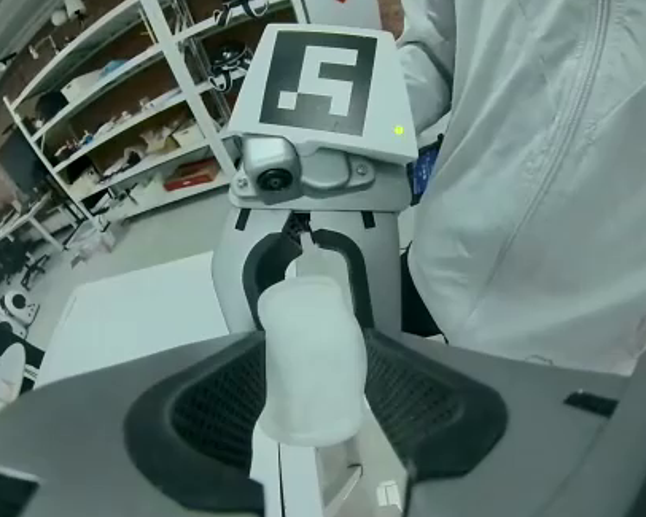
### Can you tell how far pixel (169, 155) is from the camera?
200 centimetres.

### Taking pixel (174, 61) as the closer one, how much farther is pixel (101, 237)?
86 centimetres.

### If I'm looking through this camera, how far away is pixel (269, 2)?
112 centimetres.

### Pixel (107, 66) — depth?
124 centimetres.

### Relative to the camera, is pixel (174, 221) nearer than pixel (169, 150)? Yes or no?
No.

